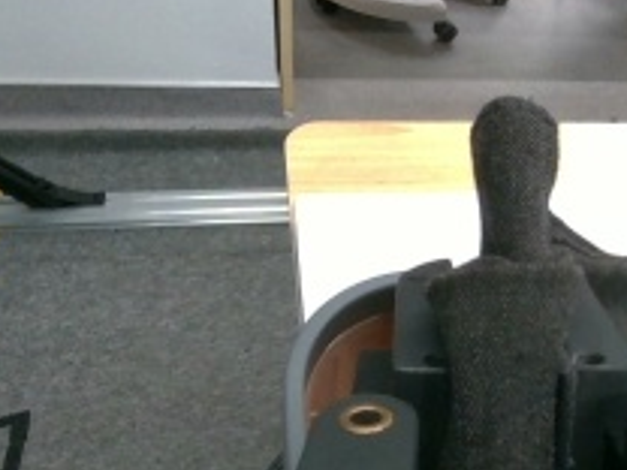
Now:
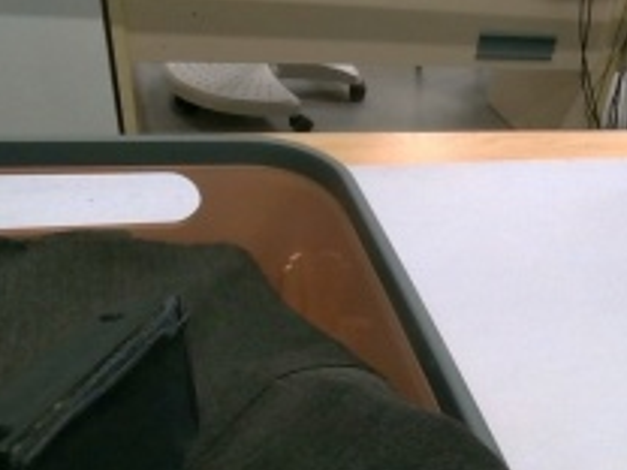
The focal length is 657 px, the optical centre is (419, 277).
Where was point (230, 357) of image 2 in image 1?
out of view
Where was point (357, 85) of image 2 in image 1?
out of view
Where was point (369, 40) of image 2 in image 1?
out of view
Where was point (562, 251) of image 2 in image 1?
out of view
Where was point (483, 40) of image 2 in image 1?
out of view
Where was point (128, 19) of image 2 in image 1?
out of view
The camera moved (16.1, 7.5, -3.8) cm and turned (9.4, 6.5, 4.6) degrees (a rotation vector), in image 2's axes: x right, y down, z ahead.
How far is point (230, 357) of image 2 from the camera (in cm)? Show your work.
Same point in image 1: out of view, so can't triangulate
Depth ≈ 20.8 cm
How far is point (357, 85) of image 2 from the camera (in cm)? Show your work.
Same point in image 1: out of view, so can't triangulate
Depth ≈ 213.5 cm
